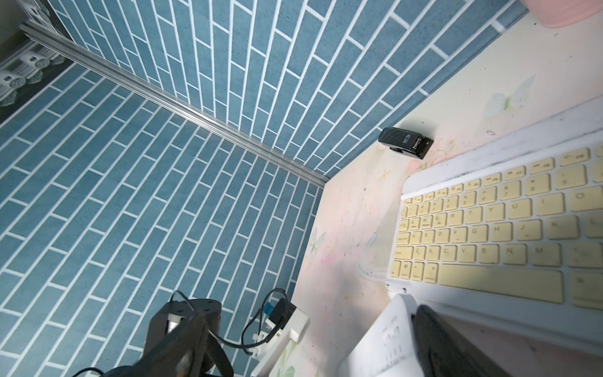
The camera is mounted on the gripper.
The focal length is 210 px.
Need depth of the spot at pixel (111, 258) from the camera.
~51.5 centimeters.
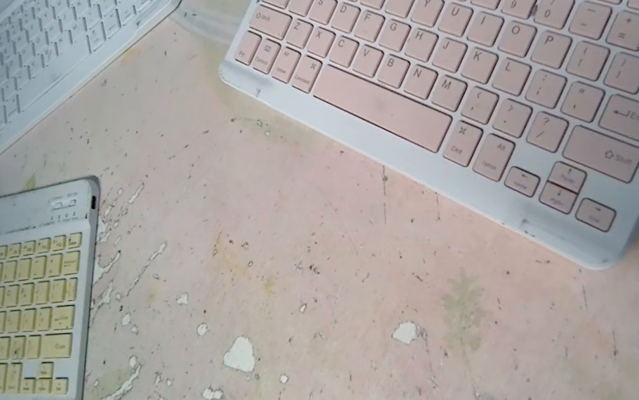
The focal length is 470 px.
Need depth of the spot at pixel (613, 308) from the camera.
~18.5 centimeters.
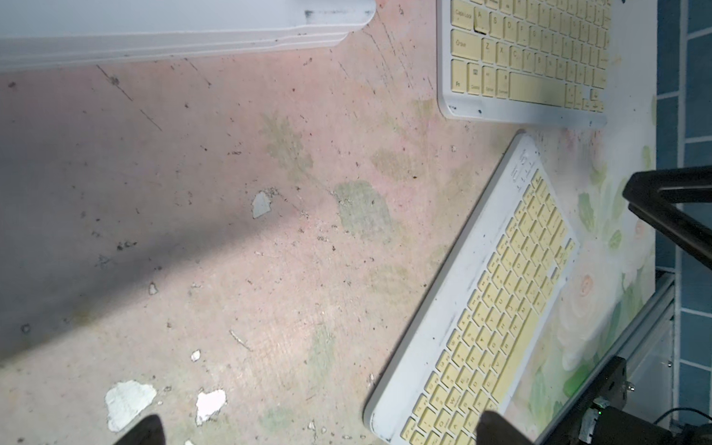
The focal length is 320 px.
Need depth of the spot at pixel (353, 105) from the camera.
~17.8 centimeters.
